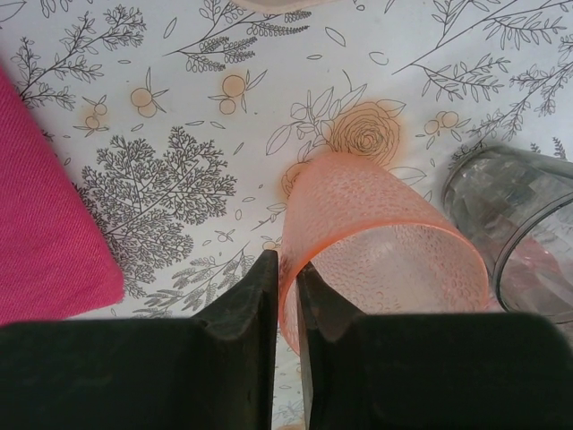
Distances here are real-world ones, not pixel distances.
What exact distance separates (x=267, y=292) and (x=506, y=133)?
180mm

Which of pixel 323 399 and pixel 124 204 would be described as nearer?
pixel 323 399

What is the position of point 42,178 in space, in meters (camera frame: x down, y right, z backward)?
(-0.019, -0.125, -0.181)

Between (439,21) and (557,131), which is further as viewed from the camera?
(557,131)

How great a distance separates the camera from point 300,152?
0.651ft

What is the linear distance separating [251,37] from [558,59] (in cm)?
16.0

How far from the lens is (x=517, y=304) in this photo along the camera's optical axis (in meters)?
0.162

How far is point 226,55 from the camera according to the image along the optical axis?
172 mm

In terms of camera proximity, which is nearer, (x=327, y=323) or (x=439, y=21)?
(x=327, y=323)

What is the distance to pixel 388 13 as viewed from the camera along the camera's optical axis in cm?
16.7

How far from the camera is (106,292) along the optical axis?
211 millimetres

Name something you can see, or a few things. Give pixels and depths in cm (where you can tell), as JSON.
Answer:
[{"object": "magenta cloth", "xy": [45, 224], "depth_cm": 18.9}, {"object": "grey glass", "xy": [510, 215]}, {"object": "flowered table", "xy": [206, 54], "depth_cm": 17.1}, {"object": "peach glass", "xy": [385, 233]}]

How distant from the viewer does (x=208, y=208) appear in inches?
8.39

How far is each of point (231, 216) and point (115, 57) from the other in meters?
0.103

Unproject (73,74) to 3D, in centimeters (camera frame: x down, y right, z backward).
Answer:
(-7.0, -10.4, -17.2)

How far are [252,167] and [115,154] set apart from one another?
0.249 ft

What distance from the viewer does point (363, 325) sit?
0.123 feet

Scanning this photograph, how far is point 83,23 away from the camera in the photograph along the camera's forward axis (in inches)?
6.36
